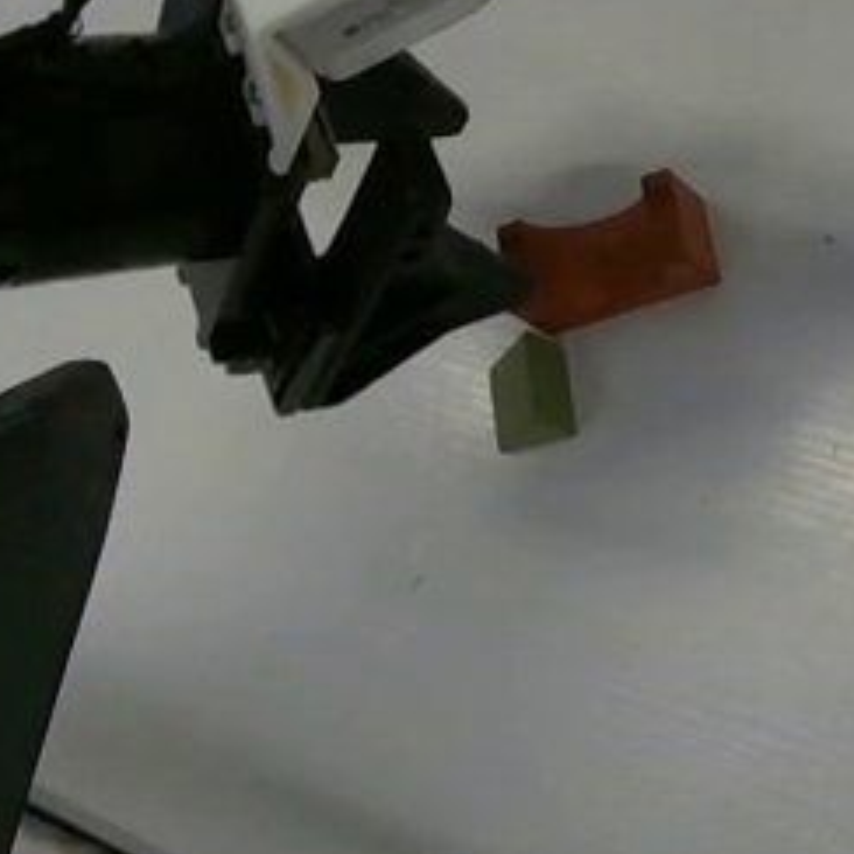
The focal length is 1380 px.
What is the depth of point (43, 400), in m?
0.130
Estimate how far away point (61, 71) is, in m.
0.293
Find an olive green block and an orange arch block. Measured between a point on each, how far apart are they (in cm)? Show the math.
Olive green block: at (530, 397), depth: about 41.9 cm
Orange arch block: at (610, 253), depth: about 42.0 cm
Difference across the image: about 5.0 cm
Depth difference = 42.0 - 41.9 = 0.1 cm
Total distance = sqrt(difference across the image^2 + depth difference^2) = sqrt(5.0^2 + 0.1^2) = 5.0 cm
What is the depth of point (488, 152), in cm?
47.4
